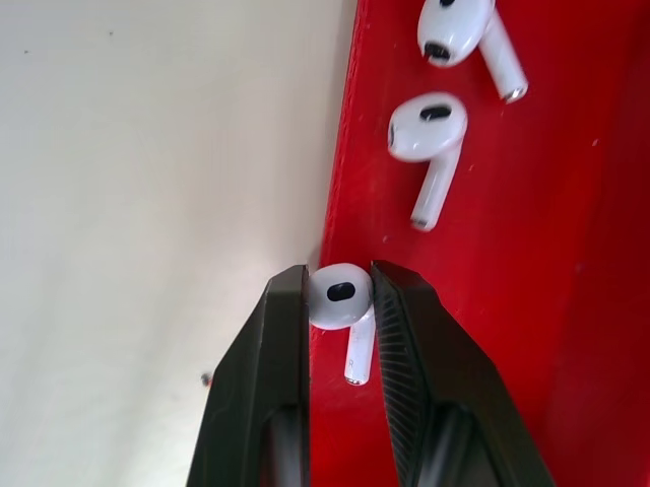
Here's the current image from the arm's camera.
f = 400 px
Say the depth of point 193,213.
Looks like 111 mm.
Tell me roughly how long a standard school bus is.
About 11 to 12 metres
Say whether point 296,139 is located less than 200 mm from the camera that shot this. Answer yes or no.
yes
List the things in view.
White earbuds, black gripper fingers, red surface, pale surface
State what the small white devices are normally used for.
They are worn in the ears to listen to audio.
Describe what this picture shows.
A dark two-fingered gripper closes around a white wireless earbud over a red surface, with more white earbuds farther up and a pale surface to the left.
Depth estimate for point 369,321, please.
I'd say 101 mm.
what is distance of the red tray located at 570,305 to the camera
114 mm from the camera.
